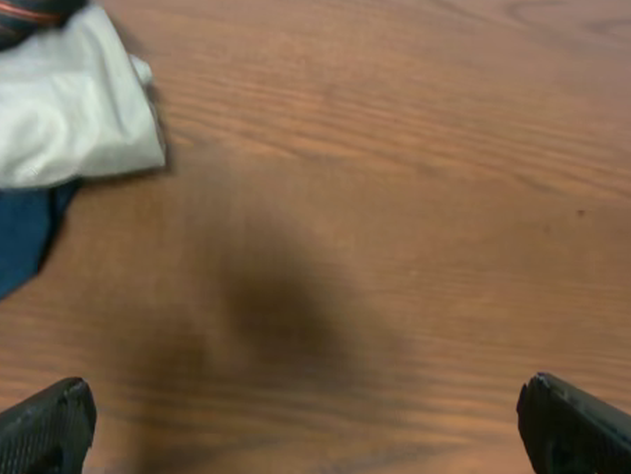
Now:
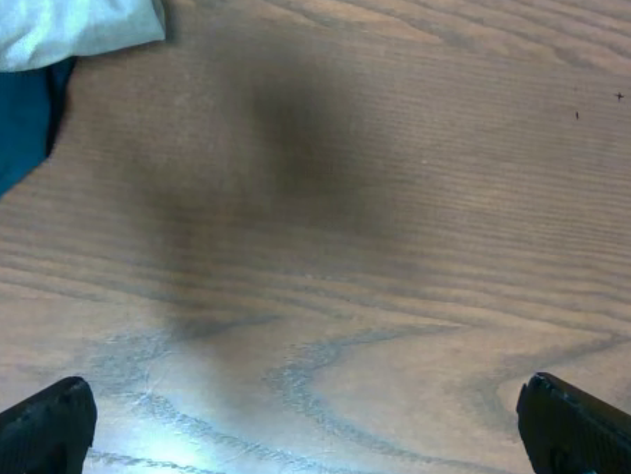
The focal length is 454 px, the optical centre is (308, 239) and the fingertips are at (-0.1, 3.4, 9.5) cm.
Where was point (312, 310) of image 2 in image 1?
[312, 430]
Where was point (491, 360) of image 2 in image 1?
out of view
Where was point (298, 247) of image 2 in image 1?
[292, 362]
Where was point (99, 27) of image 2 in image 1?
[107, 149]
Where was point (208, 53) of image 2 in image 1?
[202, 182]
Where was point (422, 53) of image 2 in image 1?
[399, 181]
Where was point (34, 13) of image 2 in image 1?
[49, 134]
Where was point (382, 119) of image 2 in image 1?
[369, 236]
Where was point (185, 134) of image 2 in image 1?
[176, 255]
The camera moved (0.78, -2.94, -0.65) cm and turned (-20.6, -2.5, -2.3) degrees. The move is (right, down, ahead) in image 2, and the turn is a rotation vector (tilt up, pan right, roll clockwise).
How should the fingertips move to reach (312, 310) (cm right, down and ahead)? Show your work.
Same point in image 1: (312, 430)
Lens distortion: small
Without the rotation = (312, 430) rotated by (20.6, 2.5, 2.3) degrees = (327, 257)
Shift in y = 257 - 310 = -53 px
Pixels from centre = 257 - 239 = 18 px
Depth = (focal length * move down - pixels from centre * move ahead) / shift = (454 * (-2.94) - 18 * (-0.65)) / (-53) = (-1334.76 - (-11.7)) / (-53) = -1323.06 / (-53) = 25.0 cm
Right of the camera = (x - centre x) * depth / focal length = (312 - 308) * 25.0 / 454 = 0.2 cm
Down from the camera = (y - centre y) * depth / focal length = (310 - 239) * 25.0 / 454 = 3.9 cm
From the fingertips = (right, down, depth) - fingertips = (0.2, 3.9, 25.0) - (-0.1, 3.4, 9.5) = (0.3, 0.5, 15.5) cm
Would closing now pinch that exact spot? no
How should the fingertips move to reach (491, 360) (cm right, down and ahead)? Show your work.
Same point in image 1: out of view, so can't triangulate
Estimated depth: about 26.0 cm
Right of the camera = (x - centre x) * depth / focal length = (491 - 308) * 26.0 / 454 = 10.5 cm
Down from the camera = (y - centre y) * depth / focal length = (360 - 239) * 26.0 / 454 = 6.9 cm
From the fingertips = (right, down, depth) - fingertips = (10.5, 6.9, 26.0) - (-0.1, 3.4, 9.5) = (10.6, 3.5, 16.5) cm
Would closing now pinch that exact spot? no
